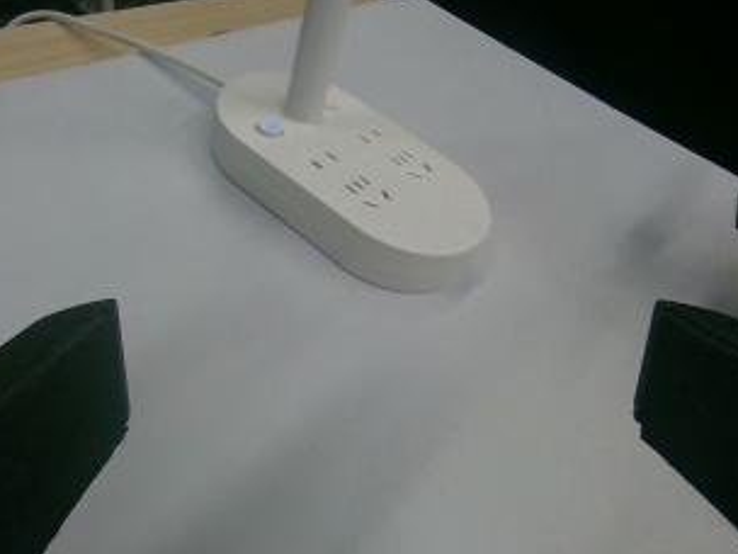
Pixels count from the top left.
Q: Answer this for the image: the point at [612, 494] closer to the camera than the point at [299, 61]? Return JSON.
A: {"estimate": true}
Q: So how far away from us is the point at [588, 195] in this picture, in metres? Return JSON.
A: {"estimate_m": 0.407}
Q: Camera distance of the point at [629, 253], in metres? Return JSON.
A: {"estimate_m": 0.371}
Q: Estimate depth: the point at [207, 530]. Measure in metres. Return JSON.
A: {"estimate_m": 0.179}
Q: i need the depth for the point at [263, 193]
Measure in metres. Return JSON.
A: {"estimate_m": 0.287}
Q: Tell me the distance from the viewpoint to the point at [176, 224]. Measure in metres. Return JSON.
A: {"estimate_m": 0.267}
